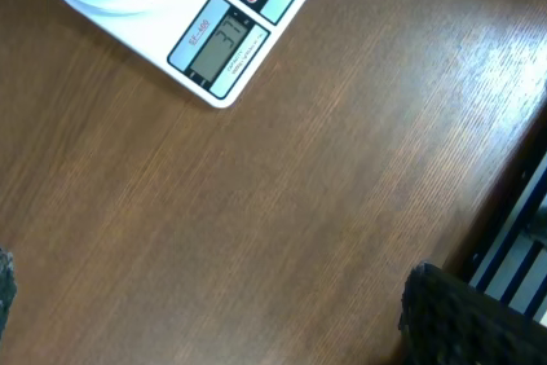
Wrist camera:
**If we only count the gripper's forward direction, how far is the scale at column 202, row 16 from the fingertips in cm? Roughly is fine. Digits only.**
27

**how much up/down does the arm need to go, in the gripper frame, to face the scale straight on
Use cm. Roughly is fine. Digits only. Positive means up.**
+1

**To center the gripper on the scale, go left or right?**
left

